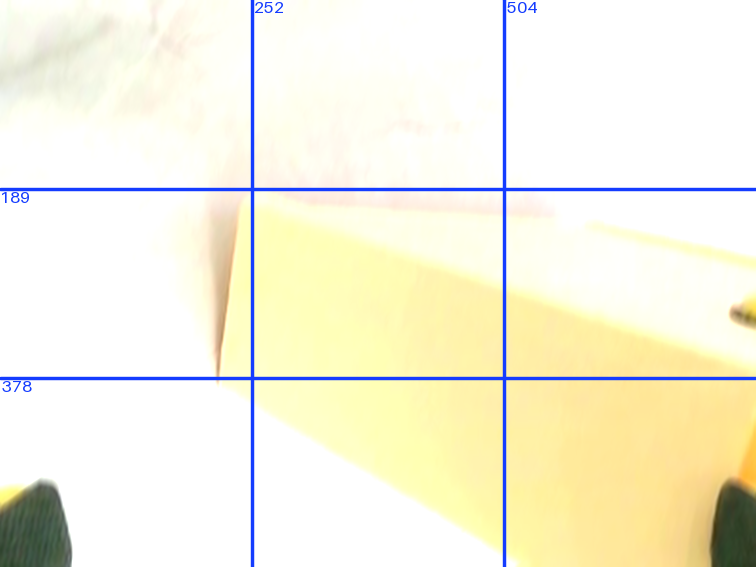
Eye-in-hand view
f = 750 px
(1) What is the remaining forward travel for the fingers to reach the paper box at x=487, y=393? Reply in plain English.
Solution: The axial distance from the jaws to the paper box at x=487, y=393 is 2.6 cm.
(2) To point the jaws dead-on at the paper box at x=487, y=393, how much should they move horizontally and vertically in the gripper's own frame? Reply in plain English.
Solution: To face the paper box at x=487, y=393 head-on, the hand should translate 1.6 cm to the right and 0.1 cm up.
